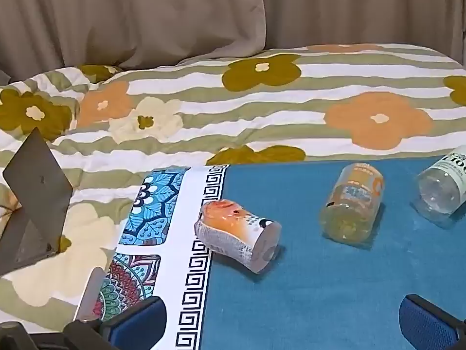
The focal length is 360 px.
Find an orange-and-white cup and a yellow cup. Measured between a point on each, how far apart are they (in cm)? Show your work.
Orange-and-white cup: pixel (238, 235), depth ≈ 36.8 cm
Yellow cup: pixel (353, 202), depth ≈ 38.2 cm
Gap across the image ≈ 12.6 cm
Depth gap = 38.2 - 36.8 = 1.4 cm
Total distance = sqrt(gap across the image^2 + depth gap^2) = sqrt(12.6^2 + 1.4^2) = 12.7 cm
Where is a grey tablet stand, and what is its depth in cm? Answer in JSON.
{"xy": [30, 205], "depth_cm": 61.5}
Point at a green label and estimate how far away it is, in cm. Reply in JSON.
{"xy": [453, 180], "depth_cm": 39.3}
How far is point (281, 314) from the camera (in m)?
0.360
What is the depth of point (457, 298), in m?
0.351
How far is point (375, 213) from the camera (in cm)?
40.3
